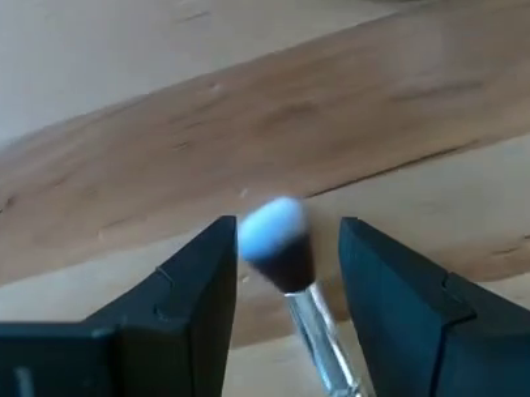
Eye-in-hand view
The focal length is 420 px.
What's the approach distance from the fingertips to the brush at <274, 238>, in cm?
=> ~1.8 centimetres.
